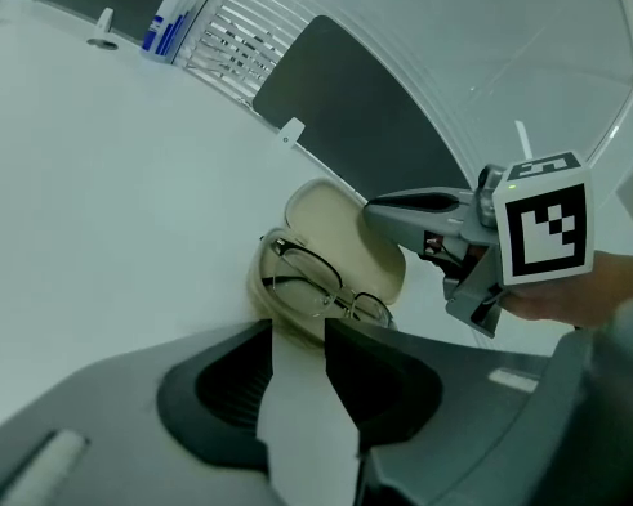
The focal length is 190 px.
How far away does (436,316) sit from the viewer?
400 mm

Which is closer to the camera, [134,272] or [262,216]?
[134,272]

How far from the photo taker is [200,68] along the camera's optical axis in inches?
10.50

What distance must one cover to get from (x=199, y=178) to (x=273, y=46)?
0.348 m

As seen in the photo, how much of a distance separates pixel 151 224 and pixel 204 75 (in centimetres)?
43.1

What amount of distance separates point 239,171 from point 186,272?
145 mm

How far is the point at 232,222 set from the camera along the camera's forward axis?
158mm

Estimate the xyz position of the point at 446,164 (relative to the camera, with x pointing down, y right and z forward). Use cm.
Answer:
(-20.9, 32.9, 41.0)

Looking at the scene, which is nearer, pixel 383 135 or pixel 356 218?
pixel 356 218

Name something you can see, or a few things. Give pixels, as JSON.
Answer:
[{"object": "table", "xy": [80, 184]}]

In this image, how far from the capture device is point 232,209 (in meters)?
0.166

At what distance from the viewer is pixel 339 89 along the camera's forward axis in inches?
11.90

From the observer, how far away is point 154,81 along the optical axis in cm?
16.9

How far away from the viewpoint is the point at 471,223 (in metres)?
0.132

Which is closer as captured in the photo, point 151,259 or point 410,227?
point 151,259

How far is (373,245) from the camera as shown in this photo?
0.214 m

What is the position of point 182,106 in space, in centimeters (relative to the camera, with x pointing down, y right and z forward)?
(-20.6, -19.0, 19.1)

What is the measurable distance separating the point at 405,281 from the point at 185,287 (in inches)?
14.80
